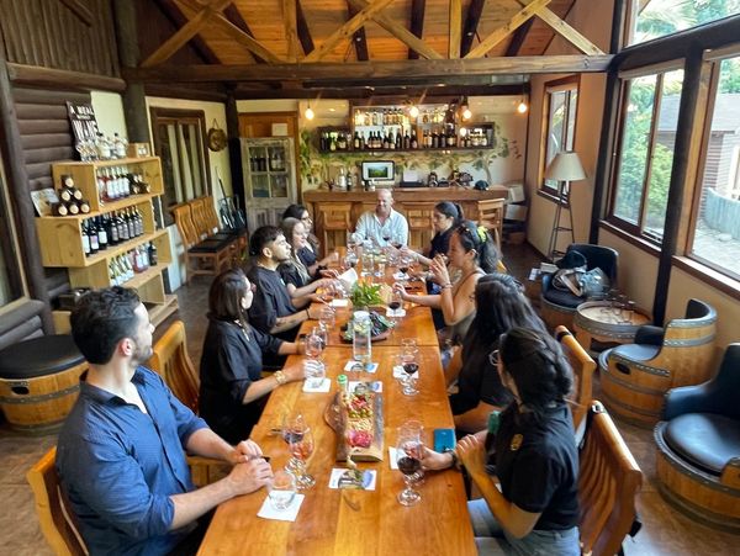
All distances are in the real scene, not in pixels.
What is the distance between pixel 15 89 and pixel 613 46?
5683mm

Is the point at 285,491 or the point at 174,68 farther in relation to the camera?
the point at 174,68

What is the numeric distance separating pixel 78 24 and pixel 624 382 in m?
5.76

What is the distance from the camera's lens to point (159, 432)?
1.95m

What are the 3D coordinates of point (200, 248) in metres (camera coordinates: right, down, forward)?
(-2.35, -0.41, 7.37)

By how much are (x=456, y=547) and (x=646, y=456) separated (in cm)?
234

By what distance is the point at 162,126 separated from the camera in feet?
23.3

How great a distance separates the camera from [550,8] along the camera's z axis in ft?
23.4

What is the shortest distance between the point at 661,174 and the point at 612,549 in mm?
4217

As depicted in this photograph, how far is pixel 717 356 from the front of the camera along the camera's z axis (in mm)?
3766

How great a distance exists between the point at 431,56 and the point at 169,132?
3833 mm

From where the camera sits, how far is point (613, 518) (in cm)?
172

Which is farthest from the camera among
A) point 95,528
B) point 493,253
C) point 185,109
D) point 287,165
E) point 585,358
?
point 287,165

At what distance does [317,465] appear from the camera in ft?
6.41

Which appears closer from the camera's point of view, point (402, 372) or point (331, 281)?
point (402, 372)

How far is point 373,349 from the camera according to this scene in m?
2.97

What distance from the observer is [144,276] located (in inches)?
221

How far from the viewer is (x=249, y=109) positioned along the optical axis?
955cm

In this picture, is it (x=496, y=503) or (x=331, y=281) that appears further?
(x=331, y=281)

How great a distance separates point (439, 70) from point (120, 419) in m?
4.97

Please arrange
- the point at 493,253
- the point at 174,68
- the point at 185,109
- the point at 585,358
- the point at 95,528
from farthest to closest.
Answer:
the point at 185,109
the point at 174,68
the point at 493,253
the point at 585,358
the point at 95,528

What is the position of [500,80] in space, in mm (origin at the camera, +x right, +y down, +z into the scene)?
(2213, -3356, 9031)

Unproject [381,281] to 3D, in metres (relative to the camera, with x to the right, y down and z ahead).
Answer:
(0.09, 0.03, 4.18)
